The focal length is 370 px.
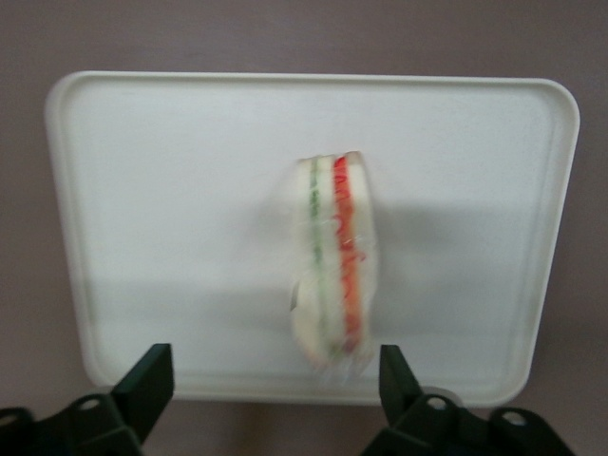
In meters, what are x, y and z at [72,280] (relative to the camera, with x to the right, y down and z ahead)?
(-0.197, 0.040, 0.309)

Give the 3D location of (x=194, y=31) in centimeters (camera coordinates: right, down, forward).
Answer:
(-7.9, -14.2, 25.9)

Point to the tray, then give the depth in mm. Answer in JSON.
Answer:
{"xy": [142, 191], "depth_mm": 286}

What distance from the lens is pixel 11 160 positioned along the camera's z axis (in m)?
0.285

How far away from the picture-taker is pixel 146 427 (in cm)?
12.6

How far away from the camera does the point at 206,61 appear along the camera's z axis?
26.3 cm

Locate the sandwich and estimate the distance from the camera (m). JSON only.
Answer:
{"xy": [332, 256], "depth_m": 0.259}

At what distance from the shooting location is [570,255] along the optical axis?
0.960ft

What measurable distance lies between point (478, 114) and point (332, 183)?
0.386 ft

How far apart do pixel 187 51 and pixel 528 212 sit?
0.926ft

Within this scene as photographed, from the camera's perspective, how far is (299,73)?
26.4 centimetres

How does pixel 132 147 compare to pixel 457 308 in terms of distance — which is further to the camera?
pixel 457 308

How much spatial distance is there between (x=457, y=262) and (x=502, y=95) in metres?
0.129

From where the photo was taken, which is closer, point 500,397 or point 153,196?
point 153,196

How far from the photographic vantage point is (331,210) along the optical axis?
0.266 meters

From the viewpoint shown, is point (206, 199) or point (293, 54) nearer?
point (293, 54)

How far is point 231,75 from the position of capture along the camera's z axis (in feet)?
0.857

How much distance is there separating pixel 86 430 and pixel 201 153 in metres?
0.216

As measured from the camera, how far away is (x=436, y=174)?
10.97 inches
